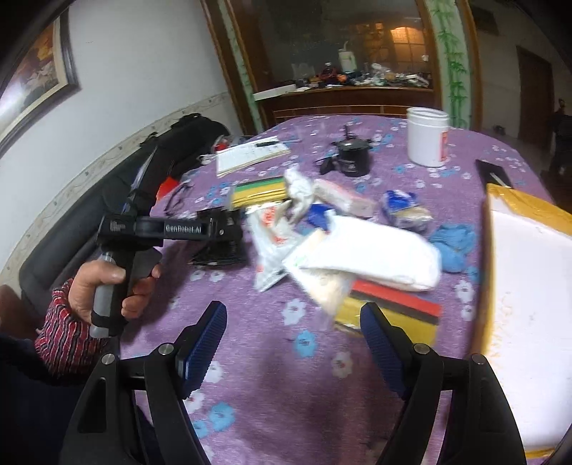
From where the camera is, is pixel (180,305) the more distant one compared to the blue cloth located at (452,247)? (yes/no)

yes

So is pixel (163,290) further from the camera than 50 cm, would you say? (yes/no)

no

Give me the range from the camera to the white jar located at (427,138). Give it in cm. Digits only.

30.8

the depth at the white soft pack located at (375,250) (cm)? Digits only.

15.7

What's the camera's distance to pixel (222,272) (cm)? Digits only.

26.0

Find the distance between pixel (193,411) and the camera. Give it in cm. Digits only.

13.8

